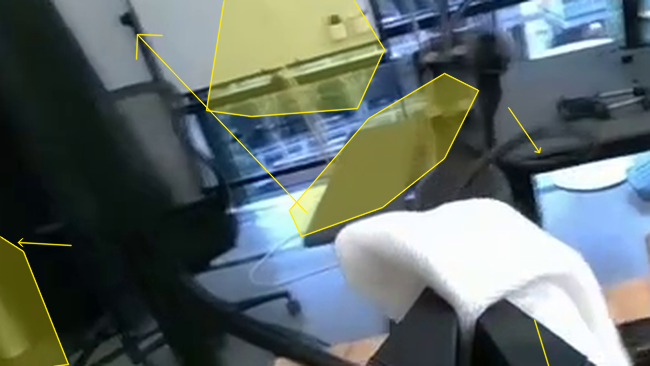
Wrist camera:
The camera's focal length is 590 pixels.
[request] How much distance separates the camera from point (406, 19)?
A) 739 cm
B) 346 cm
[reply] B)
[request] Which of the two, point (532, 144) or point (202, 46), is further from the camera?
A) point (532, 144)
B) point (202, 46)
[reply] B)
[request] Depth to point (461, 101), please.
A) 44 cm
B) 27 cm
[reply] A)
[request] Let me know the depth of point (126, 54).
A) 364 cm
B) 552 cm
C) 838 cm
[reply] A)
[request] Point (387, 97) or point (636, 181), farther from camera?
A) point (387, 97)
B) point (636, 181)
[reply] A)
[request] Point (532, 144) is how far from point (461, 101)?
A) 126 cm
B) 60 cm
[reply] B)
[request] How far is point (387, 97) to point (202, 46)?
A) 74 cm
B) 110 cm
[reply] B)
